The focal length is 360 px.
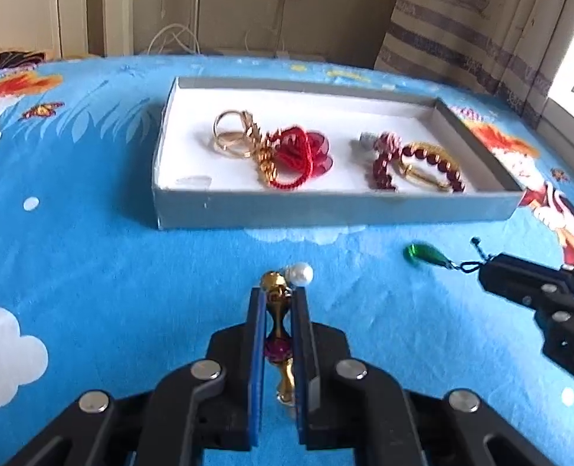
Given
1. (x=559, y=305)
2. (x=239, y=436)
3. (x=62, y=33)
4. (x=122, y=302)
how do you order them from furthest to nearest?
1. (x=62, y=33)
2. (x=122, y=302)
3. (x=559, y=305)
4. (x=239, y=436)

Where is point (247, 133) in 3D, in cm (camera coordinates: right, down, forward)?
(-3.3, -8.4, 29.6)

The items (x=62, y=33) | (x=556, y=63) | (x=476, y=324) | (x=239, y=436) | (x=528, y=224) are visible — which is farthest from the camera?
(x=62, y=33)

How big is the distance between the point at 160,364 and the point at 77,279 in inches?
2.92

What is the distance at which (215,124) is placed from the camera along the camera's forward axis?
0.286m

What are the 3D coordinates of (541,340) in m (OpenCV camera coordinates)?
(0.180, 0.078, 0.204)

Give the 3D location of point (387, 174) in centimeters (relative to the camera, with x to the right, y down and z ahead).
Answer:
(8.0, -4.6, 27.9)

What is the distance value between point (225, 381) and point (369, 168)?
10.09 inches

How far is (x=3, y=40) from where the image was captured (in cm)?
67.0

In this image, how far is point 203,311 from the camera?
190 mm

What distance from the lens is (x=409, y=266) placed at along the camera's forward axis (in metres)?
0.235

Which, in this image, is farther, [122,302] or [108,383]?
[122,302]

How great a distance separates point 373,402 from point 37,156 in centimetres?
31.2

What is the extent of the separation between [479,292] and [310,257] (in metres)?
0.123

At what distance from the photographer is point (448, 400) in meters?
0.064

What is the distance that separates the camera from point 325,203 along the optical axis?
22.9 cm

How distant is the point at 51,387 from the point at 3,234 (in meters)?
0.120

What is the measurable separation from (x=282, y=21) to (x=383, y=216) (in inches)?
32.56

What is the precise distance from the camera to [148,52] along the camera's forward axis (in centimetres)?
82.0

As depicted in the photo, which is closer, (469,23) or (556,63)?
(556,63)

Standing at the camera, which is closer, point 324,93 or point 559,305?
point 559,305

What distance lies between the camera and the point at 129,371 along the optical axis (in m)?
0.158

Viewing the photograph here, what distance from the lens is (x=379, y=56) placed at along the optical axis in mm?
738
